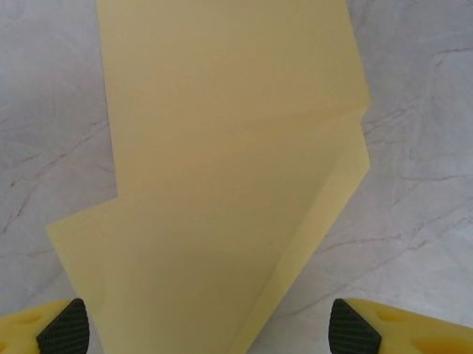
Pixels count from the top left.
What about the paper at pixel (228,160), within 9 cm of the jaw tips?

Yes.

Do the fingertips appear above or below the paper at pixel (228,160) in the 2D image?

Below.

